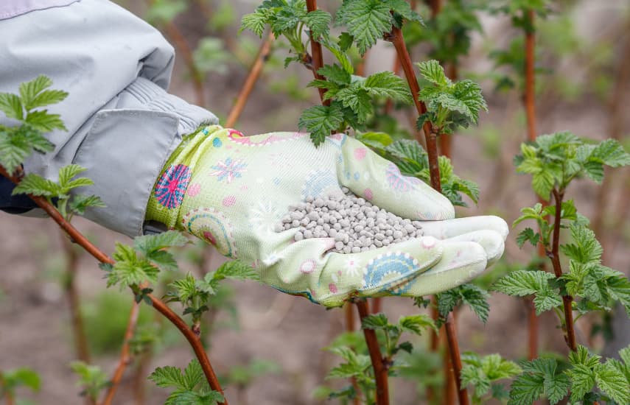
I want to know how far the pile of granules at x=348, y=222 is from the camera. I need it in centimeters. 57.9 centimeters
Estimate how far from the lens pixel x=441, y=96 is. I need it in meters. 0.531 meters
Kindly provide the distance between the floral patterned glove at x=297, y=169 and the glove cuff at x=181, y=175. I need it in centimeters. 7.3 centimeters
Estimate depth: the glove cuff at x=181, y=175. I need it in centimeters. 60.1 centimeters
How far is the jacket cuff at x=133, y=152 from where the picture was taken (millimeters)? 593 millimeters
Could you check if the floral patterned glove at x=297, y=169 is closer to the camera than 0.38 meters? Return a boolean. false
